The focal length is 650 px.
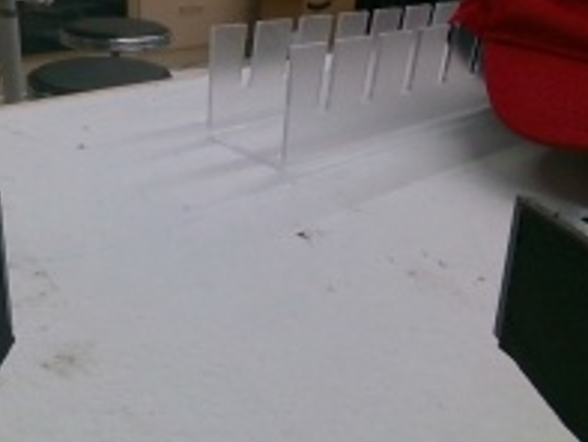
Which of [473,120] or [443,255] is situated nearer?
[443,255]

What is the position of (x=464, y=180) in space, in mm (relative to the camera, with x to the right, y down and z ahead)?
(91, -22, 372)

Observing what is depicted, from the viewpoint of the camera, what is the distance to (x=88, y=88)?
1.273m

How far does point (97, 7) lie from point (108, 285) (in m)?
2.604

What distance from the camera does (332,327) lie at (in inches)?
9.28

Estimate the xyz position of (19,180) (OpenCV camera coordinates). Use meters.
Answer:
(-0.142, -0.021, 0.318)

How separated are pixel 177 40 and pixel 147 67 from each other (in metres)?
1.659

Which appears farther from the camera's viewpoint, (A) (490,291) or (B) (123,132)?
(B) (123,132)

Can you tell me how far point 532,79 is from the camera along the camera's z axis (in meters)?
0.390

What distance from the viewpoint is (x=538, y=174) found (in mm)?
391

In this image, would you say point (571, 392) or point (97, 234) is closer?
point (571, 392)

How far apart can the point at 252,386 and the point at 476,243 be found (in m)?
0.144

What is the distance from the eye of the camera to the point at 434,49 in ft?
1.398

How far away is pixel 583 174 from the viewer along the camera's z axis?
15.63 inches

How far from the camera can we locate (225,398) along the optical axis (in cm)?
19.6

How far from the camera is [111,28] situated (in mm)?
1775

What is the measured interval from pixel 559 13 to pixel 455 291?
0.228 m
